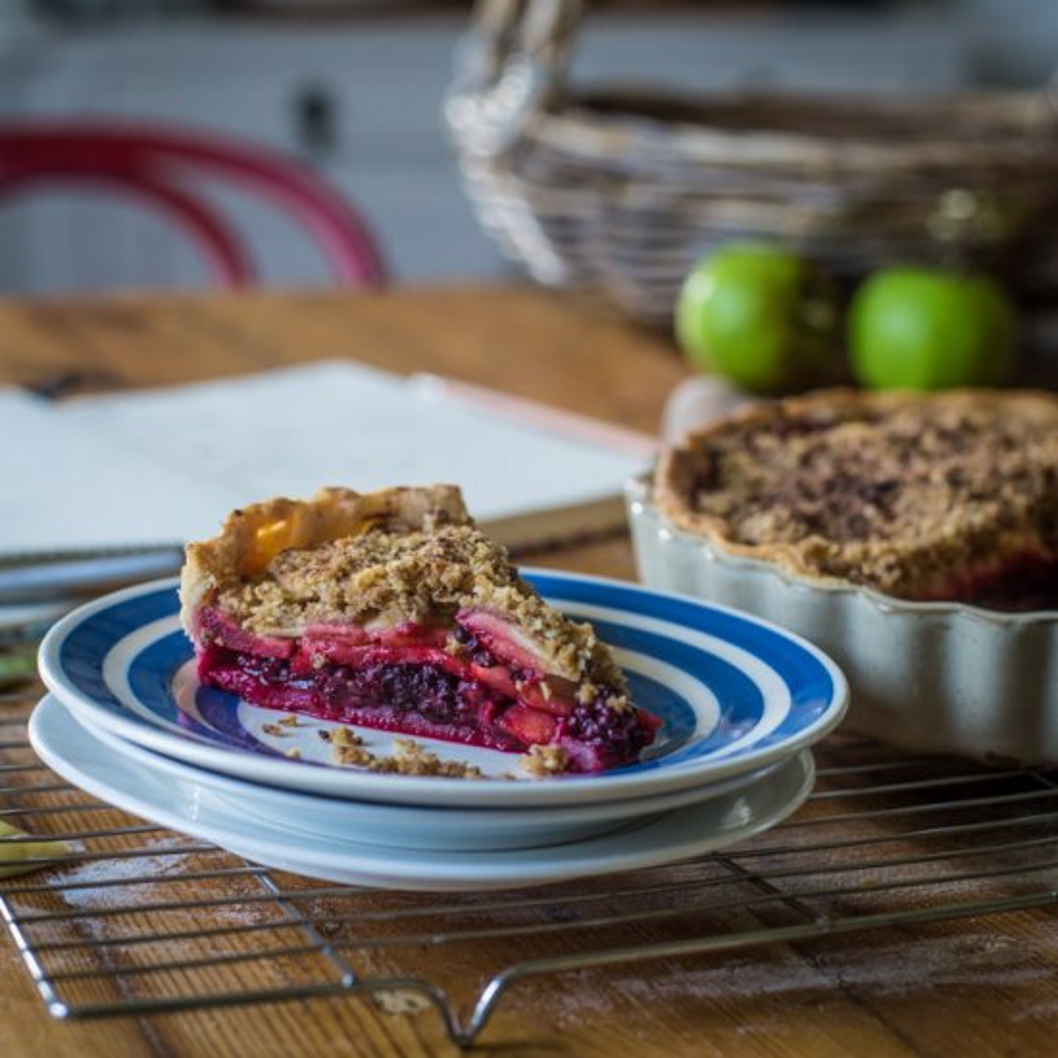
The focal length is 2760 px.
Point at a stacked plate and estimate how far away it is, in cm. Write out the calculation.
Location: (441, 820)
Edge pixels: (37, 751), (810, 756)
Apparent size = sqrt((810 - 37)**2 + (756 - 751)**2) = 773 px
Real size ~ 17.3 cm
Depth = focal length * real size / apparent size = 2760 * 17.3 / 773 = 61.8 cm
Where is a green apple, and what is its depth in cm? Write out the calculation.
Location: (932, 329)
Edge pixels: (849, 327), (1016, 333)
Apparent size = sqrt((1016 - 849)**2 + (333 - 327)**2) = 167 px
Real size ~ 6.7 cm
Depth = focal length * real size / apparent size = 2760 * 6.7 / 167 = 110.7 cm
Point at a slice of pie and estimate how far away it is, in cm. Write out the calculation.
Location: (404, 628)
Edge pixels: (189, 554), (654, 720)
Apparent size = sqrt((654 - 189)**2 + (720 - 554)**2) = 494 px
Real size ~ 11.9 cm
Depth = focal length * real size / apparent size = 2760 * 11.9 / 494 = 66.5 cm
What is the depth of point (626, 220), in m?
1.188
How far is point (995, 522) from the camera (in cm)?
75.9
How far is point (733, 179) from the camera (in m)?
1.167
